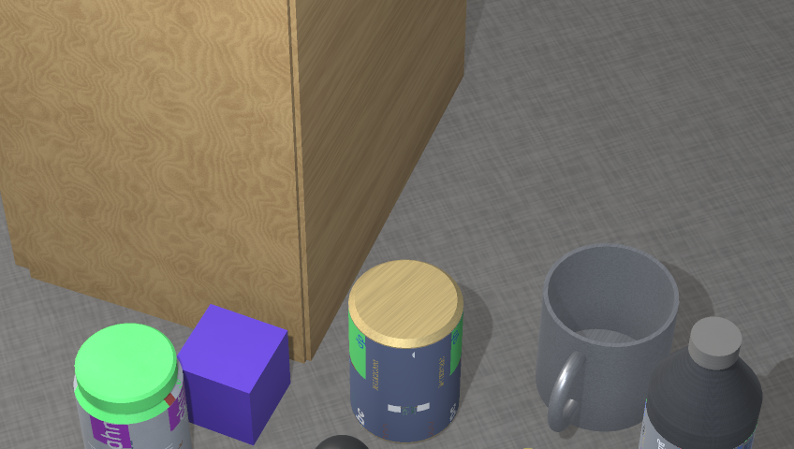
<question>The surface at column 669, row 289: less than 2 m from camera?</question>
<answer>yes</answer>
<question>How much distance separates the camera from the bottle at column 703, row 394 in metres?</question>
<answer>approximately 1.19 m</answer>
<question>the depth at the block at column 234, row 373 in metres?</question>
<answer>approximately 1.31 m</answer>
<question>Tell me the distance from the viewpoint to the mug at column 609, row 312. (in metres)</question>
<answer>approximately 1.39 m</answer>
